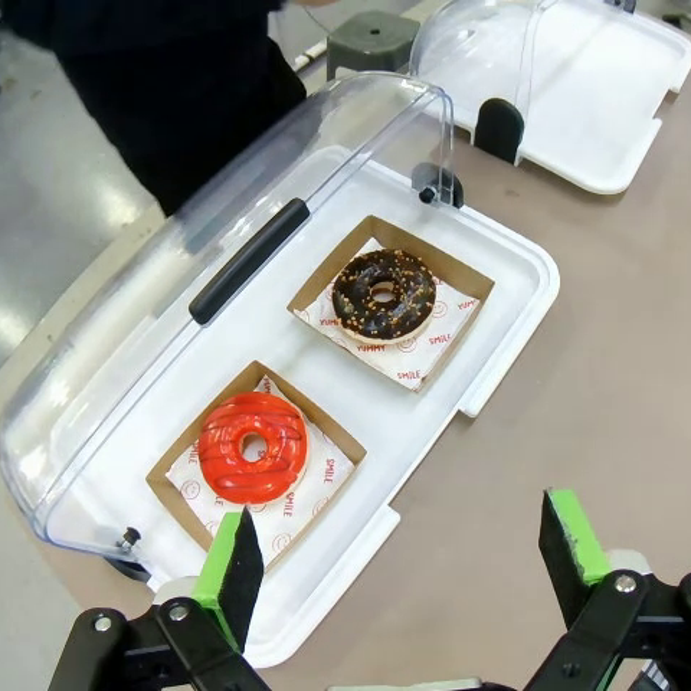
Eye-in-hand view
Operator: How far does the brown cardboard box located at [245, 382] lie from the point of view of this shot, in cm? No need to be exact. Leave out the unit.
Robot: 44
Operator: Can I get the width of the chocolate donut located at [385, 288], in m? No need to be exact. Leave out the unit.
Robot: 0.09
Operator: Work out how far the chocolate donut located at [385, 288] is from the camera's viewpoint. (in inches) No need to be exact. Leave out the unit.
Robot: 18
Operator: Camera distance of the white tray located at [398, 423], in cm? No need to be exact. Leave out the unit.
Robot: 44
